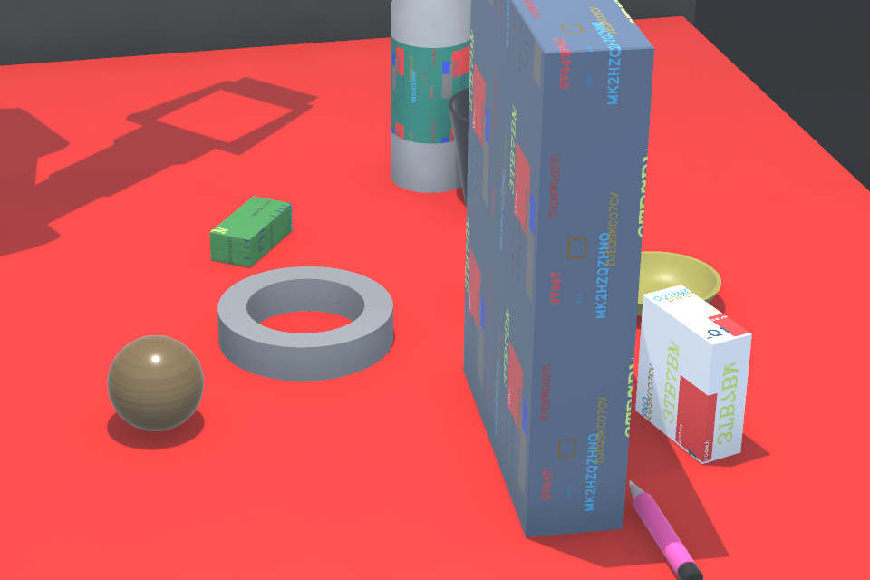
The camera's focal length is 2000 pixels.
Query: Find the real distance, not the image one, between the marker at [664, 535] and point [497, 390]. Answer in inches. Leave out the unit.
Result: 5.3
Query: Estimate the distance from the camera to the marker at [664, 535]. Answer in inches. Leave out the unit.
Result: 42.4
Query: From the camera, how far is the box at [555, 250]? Answer in inches. Leave out the unit.
Result: 39.9
Query: Straight-line distance, point [727, 351] to the box at [555, 250]? Answer in inches. Leave out the unit.
Result: 6.6
Query: what's the real distance point [477, 211] to point [499, 351]
Answer in inches. Leave out the unit.
Result: 3.6
Query: Work out how far point [727, 351] is from the camera's viewpoint. Answer in inches. Leave out the unit.
Result: 44.6
Query: Let me know the depth of point [633, 244]. Answer in inches. Leave out the unit.
Result: 40.1
Query: Looking at this photo, what's the depth of point [499, 351]? Answer in inches. Leave out the unit.
Result: 44.5
